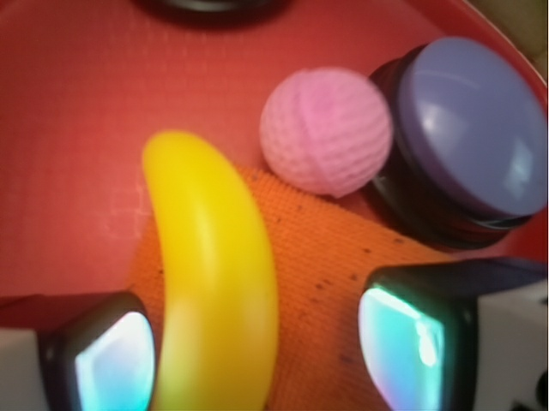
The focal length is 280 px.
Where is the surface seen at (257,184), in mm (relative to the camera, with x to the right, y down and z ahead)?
(-1, -8, 91)

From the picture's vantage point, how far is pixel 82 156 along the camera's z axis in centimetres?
10.6

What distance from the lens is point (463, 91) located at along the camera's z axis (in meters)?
0.09

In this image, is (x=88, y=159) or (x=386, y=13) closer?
(x=88, y=159)

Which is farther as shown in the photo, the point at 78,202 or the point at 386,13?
the point at 386,13

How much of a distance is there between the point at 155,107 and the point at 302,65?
68 millimetres

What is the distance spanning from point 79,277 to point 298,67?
12.3 cm

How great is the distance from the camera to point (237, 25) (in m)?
0.13

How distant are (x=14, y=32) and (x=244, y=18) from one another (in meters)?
0.11

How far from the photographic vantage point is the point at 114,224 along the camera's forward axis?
0.10 metres

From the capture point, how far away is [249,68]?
12.3cm

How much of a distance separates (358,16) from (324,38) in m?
0.03

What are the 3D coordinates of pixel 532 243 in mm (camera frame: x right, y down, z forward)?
(125, 16, 118)

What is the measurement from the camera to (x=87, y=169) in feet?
0.34

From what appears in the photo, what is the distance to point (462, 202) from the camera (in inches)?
3.44

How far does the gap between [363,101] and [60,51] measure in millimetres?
128

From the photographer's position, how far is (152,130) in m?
0.11

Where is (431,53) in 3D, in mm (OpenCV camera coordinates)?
(59, -54, 93)

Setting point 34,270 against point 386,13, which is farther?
point 386,13

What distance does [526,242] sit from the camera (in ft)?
0.39
